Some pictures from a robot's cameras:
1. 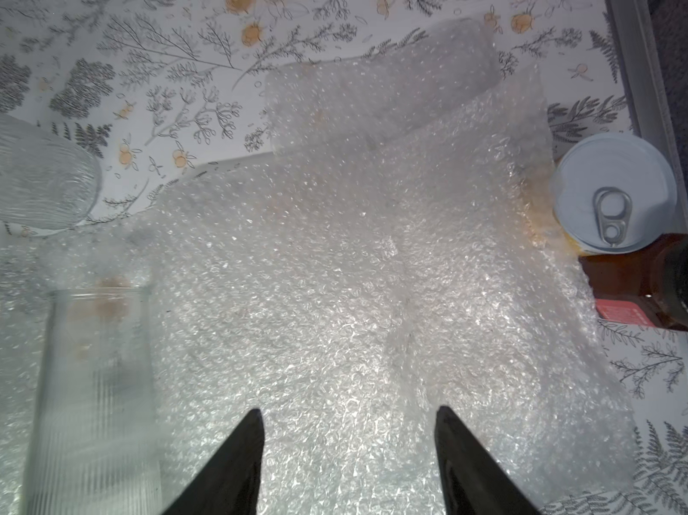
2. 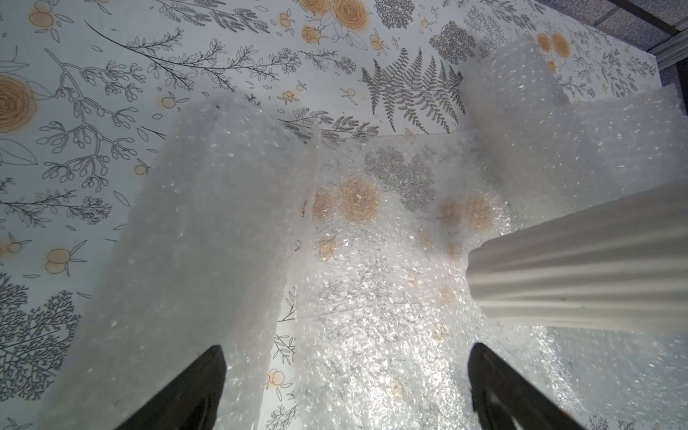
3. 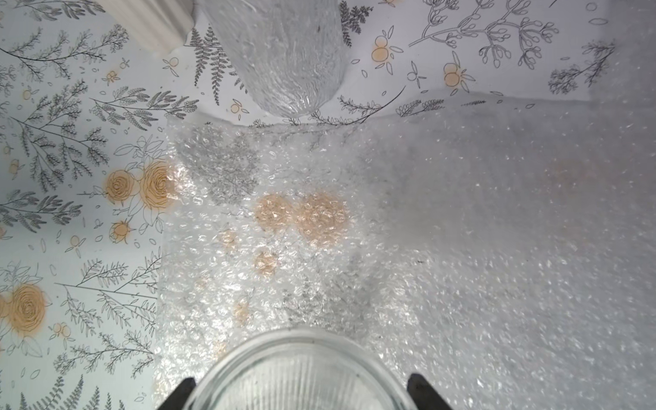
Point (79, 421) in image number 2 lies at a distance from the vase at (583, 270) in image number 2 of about 237 millimeters.
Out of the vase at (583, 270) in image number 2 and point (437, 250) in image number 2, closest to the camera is the vase at (583, 270) in image number 2.
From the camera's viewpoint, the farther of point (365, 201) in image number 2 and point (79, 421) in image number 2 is point (365, 201) in image number 2.
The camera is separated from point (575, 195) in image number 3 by 215 millimeters.
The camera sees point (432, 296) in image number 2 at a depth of 247 millimeters.
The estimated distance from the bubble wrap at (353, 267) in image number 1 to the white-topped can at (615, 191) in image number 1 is 182 millimeters.
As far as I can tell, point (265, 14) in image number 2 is 237 millimeters from the camera.
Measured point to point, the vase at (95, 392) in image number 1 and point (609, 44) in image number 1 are 551 millimeters apart.
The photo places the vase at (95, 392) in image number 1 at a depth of 269 millimeters.
